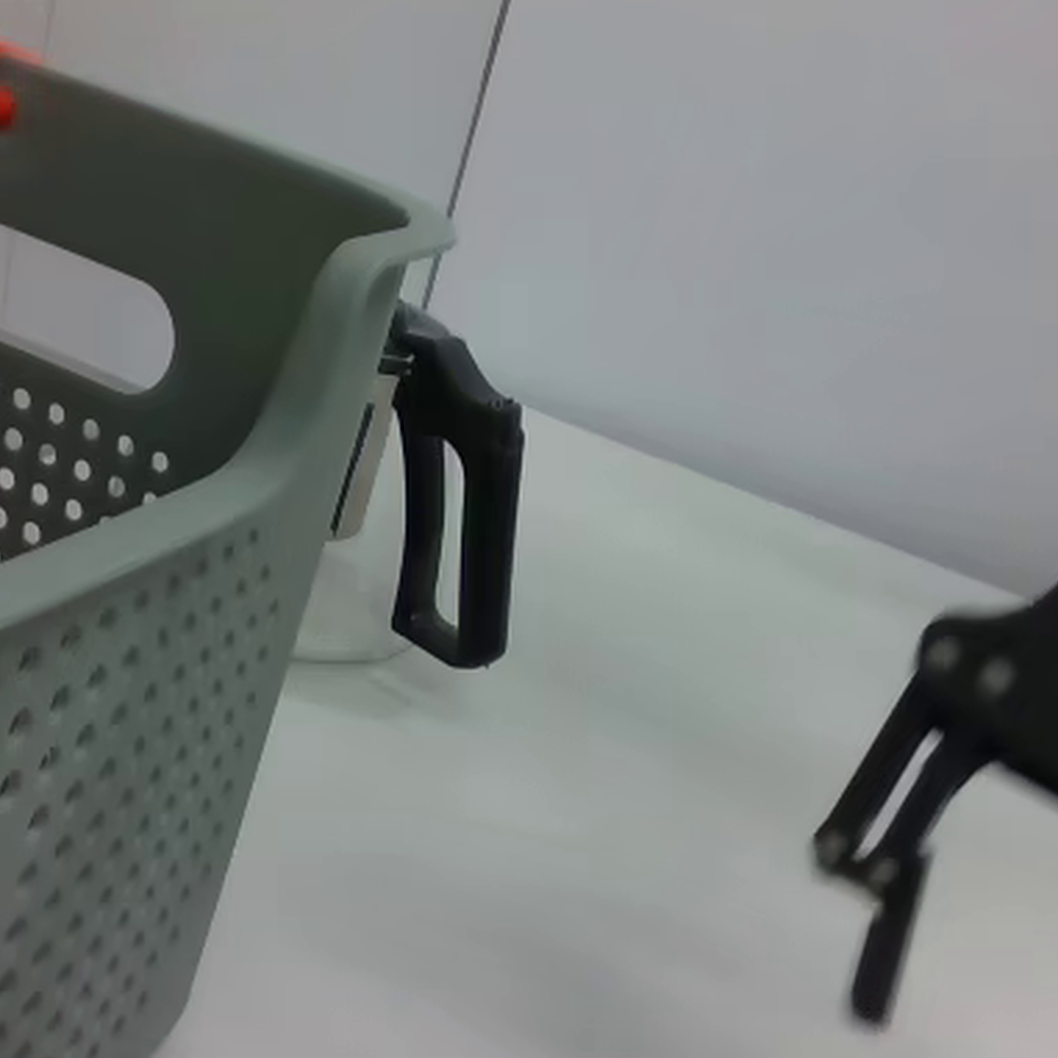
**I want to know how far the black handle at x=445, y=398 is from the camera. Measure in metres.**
0.542 m.

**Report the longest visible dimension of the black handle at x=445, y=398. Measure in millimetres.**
109 mm.

